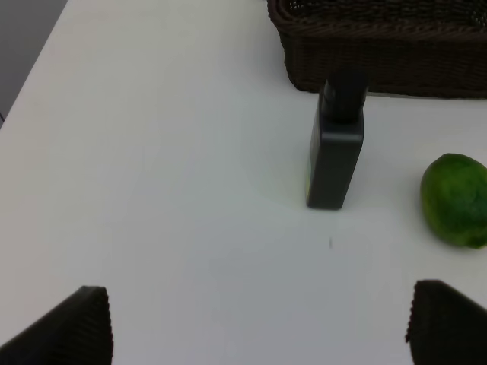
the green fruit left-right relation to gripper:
right
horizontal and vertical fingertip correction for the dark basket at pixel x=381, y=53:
5.2 inches right and 0.6 inches up
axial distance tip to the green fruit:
9.6 inches
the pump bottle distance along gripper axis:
9.3 inches
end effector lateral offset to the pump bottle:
2.7 inches right
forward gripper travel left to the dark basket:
14.7 inches
